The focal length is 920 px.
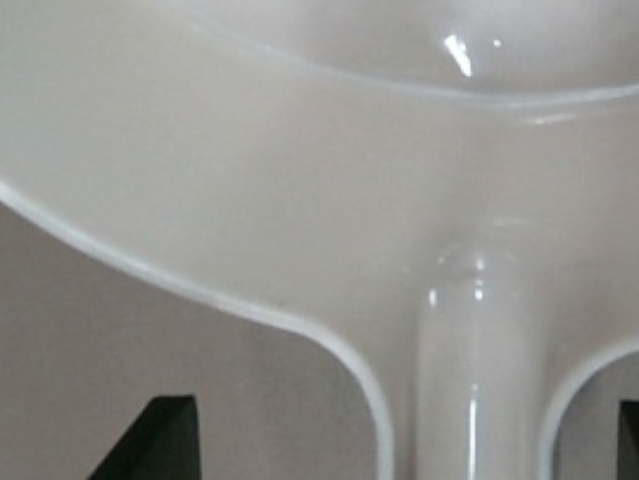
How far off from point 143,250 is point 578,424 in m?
0.131

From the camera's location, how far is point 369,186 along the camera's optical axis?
174 mm

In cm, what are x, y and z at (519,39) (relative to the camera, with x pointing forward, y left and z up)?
(18.0, -4.0, 4.0)

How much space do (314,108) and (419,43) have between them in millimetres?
25

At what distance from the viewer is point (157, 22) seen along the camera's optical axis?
0.606 feet

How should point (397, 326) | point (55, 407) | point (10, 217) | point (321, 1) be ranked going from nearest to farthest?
point (397, 326) → point (321, 1) → point (10, 217) → point (55, 407)

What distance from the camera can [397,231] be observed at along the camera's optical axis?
0.555 feet

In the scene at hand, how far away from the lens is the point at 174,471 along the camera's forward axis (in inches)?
6.08

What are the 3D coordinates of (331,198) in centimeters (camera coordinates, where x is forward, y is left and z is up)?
(17.2, -0.2, 0.8)

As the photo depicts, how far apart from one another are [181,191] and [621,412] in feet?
0.271

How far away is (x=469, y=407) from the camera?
6.22 inches

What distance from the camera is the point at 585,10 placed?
173mm

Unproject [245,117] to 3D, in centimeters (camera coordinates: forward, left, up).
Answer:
(17.9, 1.4, 2.4)

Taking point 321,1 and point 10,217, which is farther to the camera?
point 10,217

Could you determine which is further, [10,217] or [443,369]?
[10,217]

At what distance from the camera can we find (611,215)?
0.163m

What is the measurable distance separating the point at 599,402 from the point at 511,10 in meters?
0.106

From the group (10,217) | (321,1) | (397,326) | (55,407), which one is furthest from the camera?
(55,407)

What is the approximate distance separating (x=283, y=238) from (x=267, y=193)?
0.010m

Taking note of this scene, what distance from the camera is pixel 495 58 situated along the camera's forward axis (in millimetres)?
183

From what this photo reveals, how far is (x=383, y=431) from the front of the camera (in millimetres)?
159

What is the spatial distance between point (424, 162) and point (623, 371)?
0.084 metres

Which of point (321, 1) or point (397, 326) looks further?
point (321, 1)
